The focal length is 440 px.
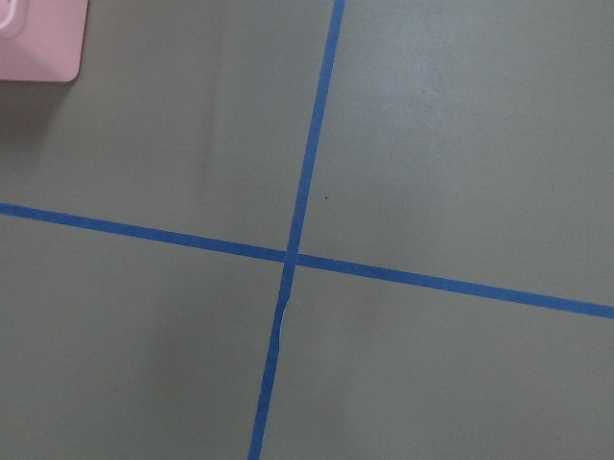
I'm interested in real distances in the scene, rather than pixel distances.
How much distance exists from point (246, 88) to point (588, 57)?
1.010 feet

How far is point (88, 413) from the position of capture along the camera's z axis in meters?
0.369

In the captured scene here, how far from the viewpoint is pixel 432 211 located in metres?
0.382

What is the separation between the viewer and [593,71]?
39.3 cm

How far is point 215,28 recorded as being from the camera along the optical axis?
408 millimetres

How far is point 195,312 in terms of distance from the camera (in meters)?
0.377

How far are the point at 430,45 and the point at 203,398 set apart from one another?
0.365 m

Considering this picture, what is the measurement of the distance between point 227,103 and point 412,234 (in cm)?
20.1

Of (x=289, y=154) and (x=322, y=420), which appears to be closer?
(x=322, y=420)

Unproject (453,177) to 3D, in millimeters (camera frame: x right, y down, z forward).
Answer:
(126, -44, 385)

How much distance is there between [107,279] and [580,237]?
1.330 ft

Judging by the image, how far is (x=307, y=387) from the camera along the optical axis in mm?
366

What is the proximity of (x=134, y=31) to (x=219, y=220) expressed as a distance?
197 millimetres

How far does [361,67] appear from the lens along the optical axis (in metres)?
0.400

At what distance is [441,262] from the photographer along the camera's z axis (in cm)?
37.6

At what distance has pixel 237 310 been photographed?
0.376 meters

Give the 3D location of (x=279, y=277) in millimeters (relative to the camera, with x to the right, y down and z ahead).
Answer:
(-24, 42, 378)

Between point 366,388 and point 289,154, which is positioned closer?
point 366,388

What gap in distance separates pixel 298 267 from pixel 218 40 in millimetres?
221

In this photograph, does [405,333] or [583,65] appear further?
[583,65]

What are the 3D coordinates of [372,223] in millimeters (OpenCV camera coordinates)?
(55, -4, 382)
